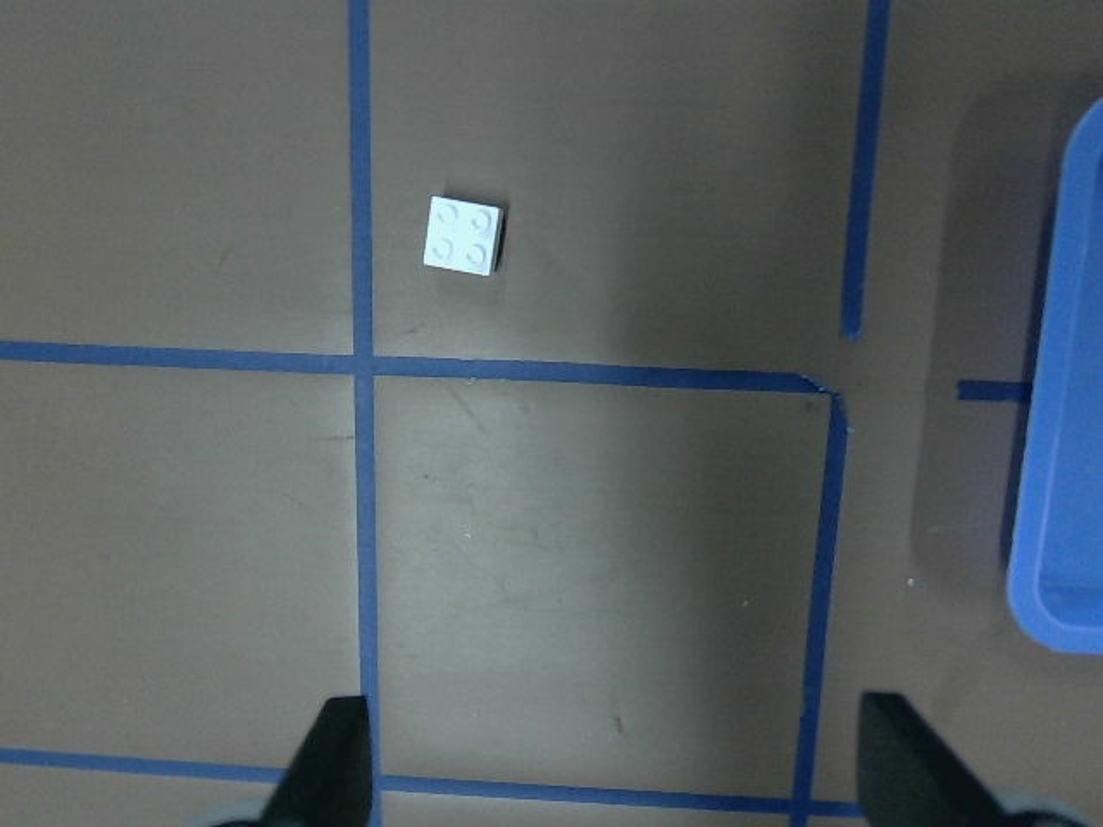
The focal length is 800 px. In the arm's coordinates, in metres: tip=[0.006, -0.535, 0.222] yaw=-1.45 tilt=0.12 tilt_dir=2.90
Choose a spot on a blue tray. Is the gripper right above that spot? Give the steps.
Blue tray: pixel (1055, 576)
Going straight down, the gripper lands at: (601, 436)
Error right in the picture ~ 0.222 m
Error up in the picture ~ -0.070 m
Picture right, in the arm's axes = (cos(yaw), sin(yaw)) = (cos(-1.45), sin(-1.45)) = (0.121, -0.993)
Picture up, in the arm's axes = (-sin(yaw), cos(yaw)) = (0.993, 0.121)
Move = error right * picture right + error up * picture up = 0.222 * (0.121, -0.993) + (-0.070) * (0.993, 0.121) = (-0.043, -0.229) m
Target = tip + move = (0.006, -0.535) + (-0.043, -0.229) = (-0.037, -0.764) m
Length of the move = sqrt((-0.043)**2 + (-0.229)**2) = 0.233 m
Lined up (within 0.02 m)? 0.233 >= 0.02, so no
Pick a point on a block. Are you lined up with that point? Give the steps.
Block: pixel (466, 231)
Going straight down, the gripper lands at: (601, 436)
Error right in the picture ~ -0.062 m
Error up in the picture ~ 0.096 m
Picture right, in the arm's axes = (cos(yaw), sin(yaw)) = (cos(-1.45), sin(-1.45)) = (0.121, -0.993)
Picture up, in the arm's axes = (-sin(yaw), cos(yaw)) = (0.993, 0.121)
Move = error right * picture right + error up * picture up = -0.062 * (0.121, -0.993) + 0.096 * (0.993, 0.121) = (0.088, 0.073) m
Target = tip + move = (0.006, -0.535) + (0.088, 0.073) = (0.094, -0.462) m
Length of the move = sqrt(0.088**2 + 0.073**2) = 0.114 m
Lined up (within 0.02 m)? 0.114 >= 0.02, so no
